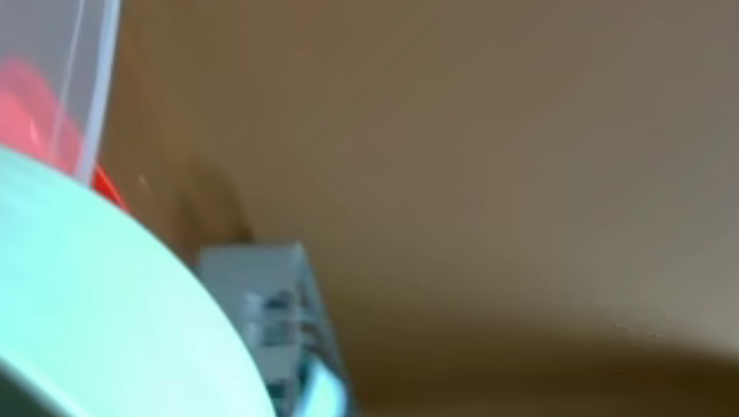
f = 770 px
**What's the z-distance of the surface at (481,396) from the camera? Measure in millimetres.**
1255 mm.

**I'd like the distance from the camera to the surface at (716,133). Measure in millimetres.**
779 mm.

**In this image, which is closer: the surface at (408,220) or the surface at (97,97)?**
The surface at (97,97).

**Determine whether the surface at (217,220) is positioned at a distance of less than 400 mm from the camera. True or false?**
False.

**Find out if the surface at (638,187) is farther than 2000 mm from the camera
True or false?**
False.

